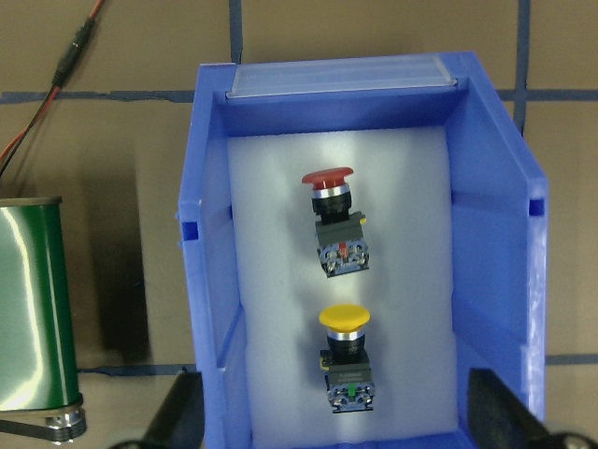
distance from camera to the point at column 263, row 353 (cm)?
36.3 cm
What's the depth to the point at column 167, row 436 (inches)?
4.4 in
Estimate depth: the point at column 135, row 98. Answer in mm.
361 mm
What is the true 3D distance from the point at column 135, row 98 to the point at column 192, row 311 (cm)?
20.2 cm
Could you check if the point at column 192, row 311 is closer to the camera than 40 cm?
yes
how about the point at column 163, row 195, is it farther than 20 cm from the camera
yes
